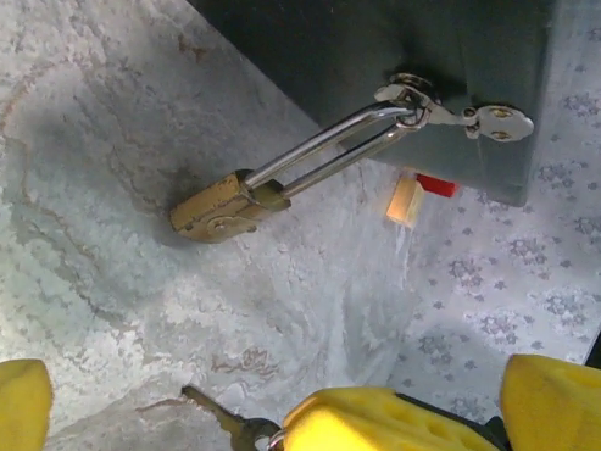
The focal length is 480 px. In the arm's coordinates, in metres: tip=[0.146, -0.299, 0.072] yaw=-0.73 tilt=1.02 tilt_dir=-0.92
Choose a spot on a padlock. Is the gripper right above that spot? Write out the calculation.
Padlock: pixel (229, 206)
Spot straight below the gripper: (72, 271)
Offset right in the picture ≈ 0.038 m
Offset up in the picture ≈ 0.006 m
Picture right, in the arm's axes = (cos(yaw), sin(yaw)) = (cos(-0.73), sin(-0.73)) = (0.745, -0.667)
Picture up, in the arm's axes = (-sin(yaw), cos(yaw)) = (0.667, 0.745)
Move = offset right × picture right + offset up × picture up = 0.038 × (0.745, -0.667) + 0.006 × (0.667, 0.745) = (0.032, -0.021) m
Target = tip + move = (0.146, -0.299) + (0.032, -0.021) = (0.178, -0.320) m
Length of the move = √(0.032² + (-0.021)²) = 0.038 m
Lined up (within 0.02 m)? 0.038 ≥ 0.02, so no
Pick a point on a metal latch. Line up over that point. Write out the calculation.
Metal latch: pixel (424, 111)
Spot straight below the gripper: (72, 271)
Offset right in the picture ≈ 0.066 m
Offset up in the picture ≈ 0.032 m
Picture right, in the arm's axes = (cos(yaw), sin(yaw)) = (cos(-0.73), sin(-0.73)) = (0.745, -0.667)
Picture up, in the arm's axes = (-sin(yaw), cos(yaw)) = (0.667, 0.745)
Move = offset right × picture right + offset up × picture up = 0.066 × (0.745, -0.667) + 0.032 × (0.667, 0.745) = (0.071, -0.020) m
Target = tip + move = (0.146, -0.299) + (0.071, -0.020) = (0.217, -0.319) m
Length of the move = √(0.071² + (-0.020)²) = 0.074 m
Lined up already (within 0.02 m)? 0.074 ≥ 0.02, so no
